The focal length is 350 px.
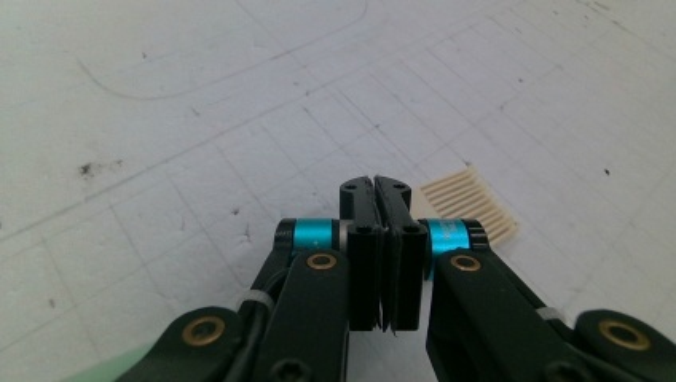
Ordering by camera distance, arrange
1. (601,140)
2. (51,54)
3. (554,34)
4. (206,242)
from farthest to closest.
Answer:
(554,34) > (601,140) > (51,54) > (206,242)

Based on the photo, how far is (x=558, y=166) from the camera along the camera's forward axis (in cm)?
15.1

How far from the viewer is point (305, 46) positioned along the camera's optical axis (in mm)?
166

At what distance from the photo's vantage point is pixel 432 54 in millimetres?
177

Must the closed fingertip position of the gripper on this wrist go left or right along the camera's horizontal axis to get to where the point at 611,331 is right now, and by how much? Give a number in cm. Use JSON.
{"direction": "right", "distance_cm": 3.2}

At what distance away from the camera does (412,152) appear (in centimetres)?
14.3

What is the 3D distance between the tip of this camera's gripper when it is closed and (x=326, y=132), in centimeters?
4.4

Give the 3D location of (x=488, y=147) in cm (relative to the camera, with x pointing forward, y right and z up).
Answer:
(15.0, 6.5, 1.9)

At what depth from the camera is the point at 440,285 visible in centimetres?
6.6

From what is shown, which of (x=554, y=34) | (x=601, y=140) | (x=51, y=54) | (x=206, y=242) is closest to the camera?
(x=206, y=242)

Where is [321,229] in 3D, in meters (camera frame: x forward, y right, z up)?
(0.079, -0.004, -0.009)

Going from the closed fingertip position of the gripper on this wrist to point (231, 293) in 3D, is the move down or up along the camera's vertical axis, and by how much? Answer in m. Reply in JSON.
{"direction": "down", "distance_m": 0.024}

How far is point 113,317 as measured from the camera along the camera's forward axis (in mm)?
97

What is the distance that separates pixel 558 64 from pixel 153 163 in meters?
0.208

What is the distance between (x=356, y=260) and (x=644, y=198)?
0.149 meters

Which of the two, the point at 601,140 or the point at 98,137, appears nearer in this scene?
the point at 98,137

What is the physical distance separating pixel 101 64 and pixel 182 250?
0.093 meters

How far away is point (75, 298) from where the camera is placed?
98 mm

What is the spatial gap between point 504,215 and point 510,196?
0.010 meters

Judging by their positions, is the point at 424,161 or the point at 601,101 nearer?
the point at 424,161

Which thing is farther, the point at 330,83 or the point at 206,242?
the point at 330,83

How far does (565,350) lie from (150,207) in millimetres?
116

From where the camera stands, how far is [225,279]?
0.106m

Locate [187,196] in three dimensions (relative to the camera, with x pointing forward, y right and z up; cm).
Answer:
(11.8, -5.2, -0.2)

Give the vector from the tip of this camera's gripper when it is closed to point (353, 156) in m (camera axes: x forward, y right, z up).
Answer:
(0.023, -0.004, 0.021)

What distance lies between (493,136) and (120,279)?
0.500 ft

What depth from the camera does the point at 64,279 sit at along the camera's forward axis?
0.100m
